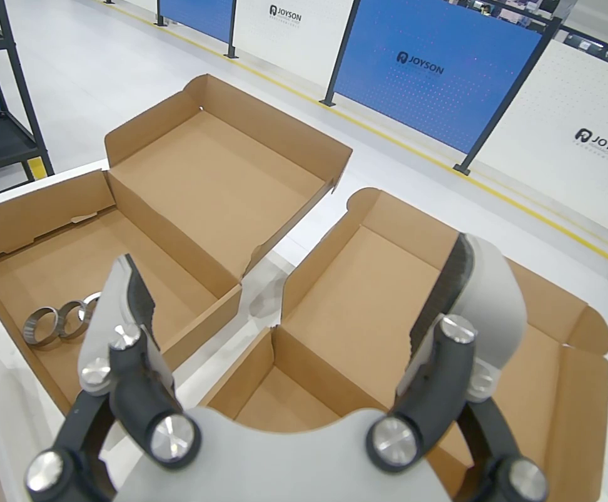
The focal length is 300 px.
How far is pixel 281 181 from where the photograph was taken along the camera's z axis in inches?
18.64

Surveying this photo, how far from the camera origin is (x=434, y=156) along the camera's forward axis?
103.15 inches

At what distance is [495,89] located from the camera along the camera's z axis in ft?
6.94

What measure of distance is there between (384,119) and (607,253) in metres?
1.98

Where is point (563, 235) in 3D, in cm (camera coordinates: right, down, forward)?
(187.7, -11.3, 223.2)

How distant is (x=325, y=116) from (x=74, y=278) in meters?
2.96

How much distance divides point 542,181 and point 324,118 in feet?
6.02

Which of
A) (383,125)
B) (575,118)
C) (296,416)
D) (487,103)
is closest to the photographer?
(296,416)

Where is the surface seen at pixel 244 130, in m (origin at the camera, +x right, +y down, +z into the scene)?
(-0.100, -0.217, 0.515)

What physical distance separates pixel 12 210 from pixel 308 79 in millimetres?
3365

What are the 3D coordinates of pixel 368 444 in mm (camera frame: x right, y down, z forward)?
(13, 38, 61)

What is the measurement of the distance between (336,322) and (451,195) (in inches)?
88.88

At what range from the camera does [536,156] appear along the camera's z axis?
213.6 centimetres

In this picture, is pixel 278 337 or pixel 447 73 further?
pixel 447 73

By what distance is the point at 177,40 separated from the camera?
12.006 ft

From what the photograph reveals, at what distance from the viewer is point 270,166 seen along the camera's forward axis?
0.49m

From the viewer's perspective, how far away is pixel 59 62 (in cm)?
239.4

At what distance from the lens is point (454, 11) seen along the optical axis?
2056mm

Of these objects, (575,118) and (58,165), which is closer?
(58,165)

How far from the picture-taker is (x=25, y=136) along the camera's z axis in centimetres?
96.0

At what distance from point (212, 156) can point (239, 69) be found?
361.8 cm

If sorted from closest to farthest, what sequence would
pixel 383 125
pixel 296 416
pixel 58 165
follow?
pixel 296 416 → pixel 58 165 → pixel 383 125

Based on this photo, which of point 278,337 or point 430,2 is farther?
point 430,2
